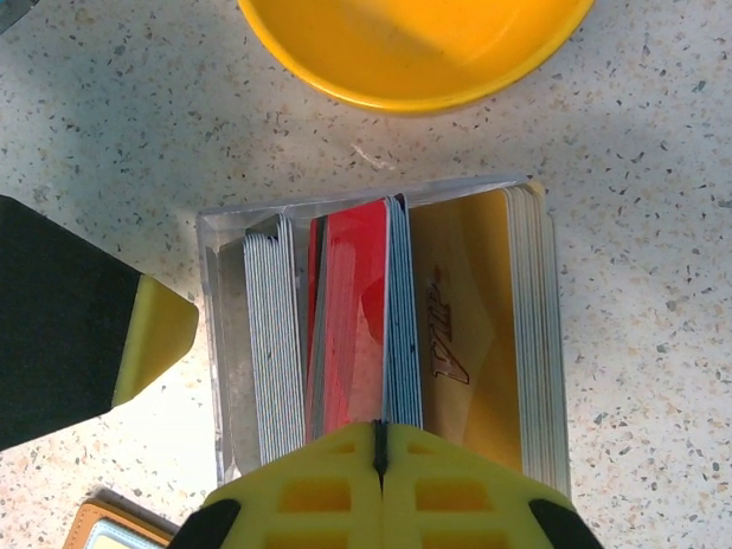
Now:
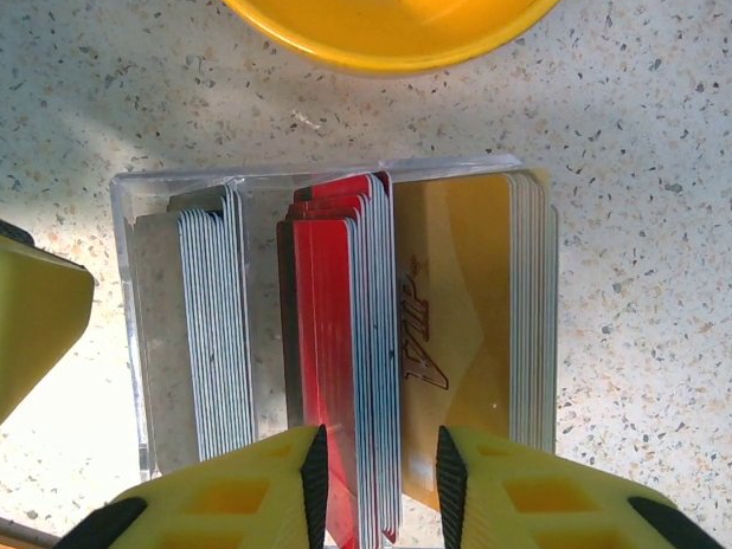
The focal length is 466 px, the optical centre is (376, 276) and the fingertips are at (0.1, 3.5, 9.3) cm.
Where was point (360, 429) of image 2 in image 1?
[386, 417]
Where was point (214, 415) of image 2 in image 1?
[271, 406]
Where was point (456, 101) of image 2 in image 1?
[497, 133]
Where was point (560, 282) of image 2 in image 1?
[608, 298]
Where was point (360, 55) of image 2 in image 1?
[399, 99]
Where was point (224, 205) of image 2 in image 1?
[279, 229]
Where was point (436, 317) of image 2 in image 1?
[456, 320]
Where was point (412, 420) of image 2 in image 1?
[441, 415]
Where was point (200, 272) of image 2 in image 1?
[260, 285]
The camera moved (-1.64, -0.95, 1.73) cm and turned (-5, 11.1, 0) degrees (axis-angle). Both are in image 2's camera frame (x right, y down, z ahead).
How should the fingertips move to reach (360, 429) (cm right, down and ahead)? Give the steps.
Same point in image 1: (386, 417)
Lens distortion: small
Without the rotation = (386, 417) rotated by (5, -11.1, 0) degrees = (296, 375)
Shift in x = 296 - 360 = -64 px
Pixels from centre = 296 - 376 = -80 px
Depth = (focal length × move right - pixels from centre × move ahead) / shift = (466 × (-1.64) - (-80) × 1.73) / (-64) = (-764.24 - (-138.4)) / (-64) = -625.84 / (-64) = 9.8 cm
Right of the camera = (x - centre x) × depth / focal length = (360 - 376) × 9.8 / 466 = -0.3 cm
Down from the camera = (y - centre y) × depth / focal length = (429 - 276) × 9.8 / 466 = 3.2 cm
Offset = (right, down, depth) - fingertips = (-0.3, 3.2, 9.8) - (0.1, 3.5, 9.3) = (-0.4, -0.3, 0.5) cm
If I closed now, would that point be between the fingertips? maybe
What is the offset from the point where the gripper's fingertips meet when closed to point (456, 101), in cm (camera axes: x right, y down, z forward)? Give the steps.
Same point in image 1: (497, 133)
Lens distortion: small
Without the rotation = (497, 133) rotated by (5, -11.1, 0) degrees = (406, 92)
Shift in x = 406 - 456 = -50 px
Pixels from centre = 406 - 376 = 30 px
Depth = (focal length × move right - pixels from centre × move ahead) / shift = (466 × (-1.64) - 30 × 1.73) / (-50) = (-764.24 - 51.9) / (-50) = -816.14 / (-50) = 16.3 cm
Right of the camera = (x - centre x) × depth / focal length = (456 - 376) × 16.3 / 466 = 2.8 cm
Down from the camera = (y - centre y) × depth / focal length = (101 - 276) × 16.3 / 466 = -6.1 cm
Offset = (right, down, depth) - fingertips = (2.8, -6.1, 16.3) - (0.1, 3.5, 9.3) = (2.7, -9.6, 7.0) cm
If I closed now, would that point be between the fingertips? no
